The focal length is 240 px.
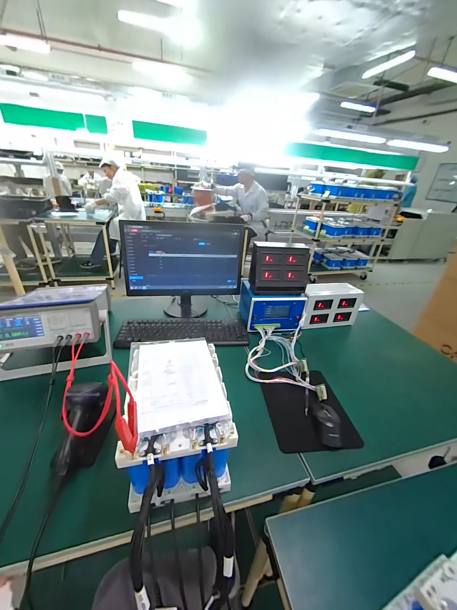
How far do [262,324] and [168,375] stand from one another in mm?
476

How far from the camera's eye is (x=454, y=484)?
1.970ft

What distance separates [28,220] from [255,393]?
254.8 cm

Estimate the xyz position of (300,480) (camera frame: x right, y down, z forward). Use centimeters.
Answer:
(13.9, 34.1, 46.2)

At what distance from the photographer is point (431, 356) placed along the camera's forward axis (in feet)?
2.832

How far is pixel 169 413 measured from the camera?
1.288 ft

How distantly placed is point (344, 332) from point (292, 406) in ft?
1.698

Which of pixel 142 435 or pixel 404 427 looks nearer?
pixel 142 435

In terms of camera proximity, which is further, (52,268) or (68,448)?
(52,268)

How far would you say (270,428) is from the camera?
54.8 cm

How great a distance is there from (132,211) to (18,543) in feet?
8.929

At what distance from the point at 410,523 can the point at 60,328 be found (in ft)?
2.863

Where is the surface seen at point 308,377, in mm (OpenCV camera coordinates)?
(232, 208, 687)

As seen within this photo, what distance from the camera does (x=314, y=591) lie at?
1.302 ft

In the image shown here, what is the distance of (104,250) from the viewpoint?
8.180 feet

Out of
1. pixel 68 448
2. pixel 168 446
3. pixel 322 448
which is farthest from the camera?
pixel 322 448

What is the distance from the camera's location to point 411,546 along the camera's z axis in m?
0.448

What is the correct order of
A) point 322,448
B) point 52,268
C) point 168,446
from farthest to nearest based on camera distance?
1. point 52,268
2. point 322,448
3. point 168,446

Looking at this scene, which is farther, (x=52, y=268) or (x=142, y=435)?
(x=52, y=268)

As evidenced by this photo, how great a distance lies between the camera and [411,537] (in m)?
0.456

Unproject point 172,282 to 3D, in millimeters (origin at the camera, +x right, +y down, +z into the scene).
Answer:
(-216, -87, 913)

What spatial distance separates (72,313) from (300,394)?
2.054ft

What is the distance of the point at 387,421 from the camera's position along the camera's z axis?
38.27 inches
